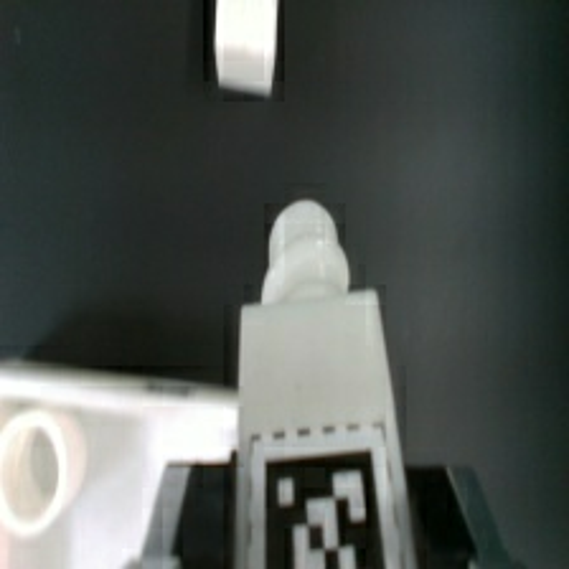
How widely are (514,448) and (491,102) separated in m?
0.119

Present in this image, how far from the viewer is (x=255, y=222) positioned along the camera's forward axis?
228 millimetres

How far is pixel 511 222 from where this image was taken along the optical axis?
0.246 meters

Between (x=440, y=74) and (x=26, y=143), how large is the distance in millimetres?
235

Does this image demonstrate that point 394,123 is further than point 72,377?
Yes

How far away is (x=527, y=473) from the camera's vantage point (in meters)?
0.244

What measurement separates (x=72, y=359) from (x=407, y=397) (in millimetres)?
187

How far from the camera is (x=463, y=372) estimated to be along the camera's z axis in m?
0.240

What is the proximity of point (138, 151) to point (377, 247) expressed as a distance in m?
0.139

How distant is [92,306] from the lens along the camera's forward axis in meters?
0.217

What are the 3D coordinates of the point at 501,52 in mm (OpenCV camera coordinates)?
(131, -79, 248)

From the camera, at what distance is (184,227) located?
223 millimetres

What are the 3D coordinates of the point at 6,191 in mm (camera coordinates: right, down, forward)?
(-150, -26, 213)

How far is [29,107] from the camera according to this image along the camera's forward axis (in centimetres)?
21.6

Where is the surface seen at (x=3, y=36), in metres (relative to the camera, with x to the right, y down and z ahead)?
(-0.153, -0.074, 0.215)

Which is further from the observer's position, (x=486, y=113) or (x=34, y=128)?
(x=486, y=113)

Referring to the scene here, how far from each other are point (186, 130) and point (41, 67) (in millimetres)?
78

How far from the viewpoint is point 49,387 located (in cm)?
21.0

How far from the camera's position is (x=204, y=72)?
0.227 metres

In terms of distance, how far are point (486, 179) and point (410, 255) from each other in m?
0.055

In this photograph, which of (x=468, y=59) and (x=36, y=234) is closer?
(x=36, y=234)
